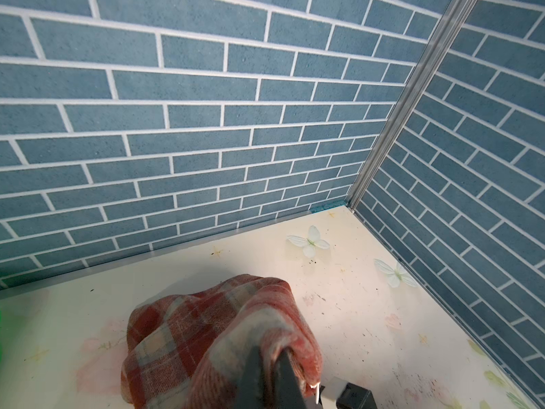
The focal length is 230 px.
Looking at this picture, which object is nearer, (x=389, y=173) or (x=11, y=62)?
(x=11, y=62)

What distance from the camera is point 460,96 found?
0.536 m

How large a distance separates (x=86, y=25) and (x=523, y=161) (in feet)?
2.386

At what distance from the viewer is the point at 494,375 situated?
1.539 ft

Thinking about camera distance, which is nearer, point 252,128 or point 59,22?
point 59,22

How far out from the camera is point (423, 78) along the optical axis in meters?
0.574

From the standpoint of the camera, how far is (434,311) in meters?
0.549

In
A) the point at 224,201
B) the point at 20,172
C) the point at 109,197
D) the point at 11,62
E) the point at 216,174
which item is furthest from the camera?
the point at 224,201

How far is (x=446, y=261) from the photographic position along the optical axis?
600 mm

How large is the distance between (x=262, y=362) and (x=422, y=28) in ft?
2.173

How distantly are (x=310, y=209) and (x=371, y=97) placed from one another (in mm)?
325

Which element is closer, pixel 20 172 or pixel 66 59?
pixel 66 59

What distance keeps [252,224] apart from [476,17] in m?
0.630

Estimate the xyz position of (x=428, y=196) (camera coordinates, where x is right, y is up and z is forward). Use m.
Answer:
(0.408, 0.015, 0.615)

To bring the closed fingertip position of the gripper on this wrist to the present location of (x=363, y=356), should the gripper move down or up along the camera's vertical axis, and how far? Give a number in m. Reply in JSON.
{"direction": "down", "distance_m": 0.222}

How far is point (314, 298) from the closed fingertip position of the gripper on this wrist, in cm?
44.4

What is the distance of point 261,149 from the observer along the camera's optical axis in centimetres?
49.2

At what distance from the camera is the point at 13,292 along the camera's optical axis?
38.9 cm

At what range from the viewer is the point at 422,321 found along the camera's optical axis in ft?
1.709

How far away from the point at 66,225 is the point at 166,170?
0.186m

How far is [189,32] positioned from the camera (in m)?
0.314

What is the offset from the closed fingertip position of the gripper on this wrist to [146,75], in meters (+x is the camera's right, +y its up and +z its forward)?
(-0.167, 0.219, 0.227)

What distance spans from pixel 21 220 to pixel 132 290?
19.6cm

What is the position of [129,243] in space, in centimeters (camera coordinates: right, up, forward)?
(-30.4, -7.8, 47.0)

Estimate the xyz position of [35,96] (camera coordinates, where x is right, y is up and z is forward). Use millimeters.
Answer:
(-281, 119, 274)

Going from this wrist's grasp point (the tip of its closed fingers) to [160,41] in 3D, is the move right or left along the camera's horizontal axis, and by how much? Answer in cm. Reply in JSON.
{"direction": "left", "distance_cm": 14.0}

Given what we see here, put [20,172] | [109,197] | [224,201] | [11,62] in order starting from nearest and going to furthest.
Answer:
[11,62] < [20,172] < [109,197] < [224,201]
